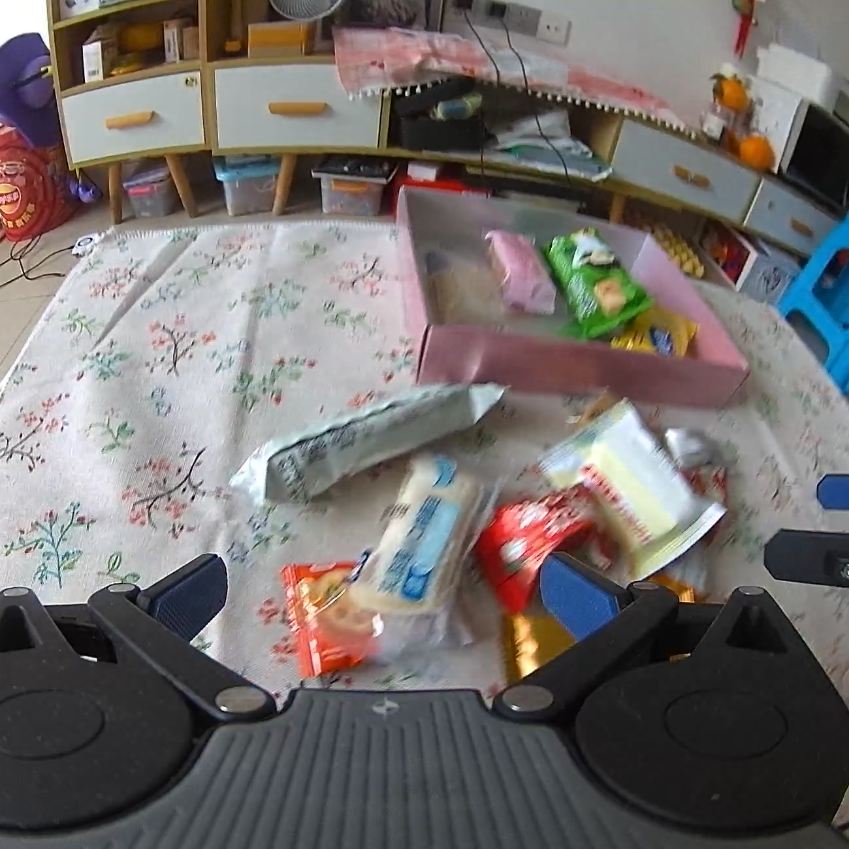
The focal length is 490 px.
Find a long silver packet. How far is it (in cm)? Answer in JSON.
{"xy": [362, 441], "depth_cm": 22.6}
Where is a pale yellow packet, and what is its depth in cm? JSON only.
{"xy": [636, 490], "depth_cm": 22.3}
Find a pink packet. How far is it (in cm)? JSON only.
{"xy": [522, 272], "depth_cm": 33.2}
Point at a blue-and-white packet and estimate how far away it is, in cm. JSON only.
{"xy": [427, 543], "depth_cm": 19.1}
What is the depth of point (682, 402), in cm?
30.3
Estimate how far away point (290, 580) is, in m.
0.199
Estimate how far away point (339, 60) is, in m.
0.758
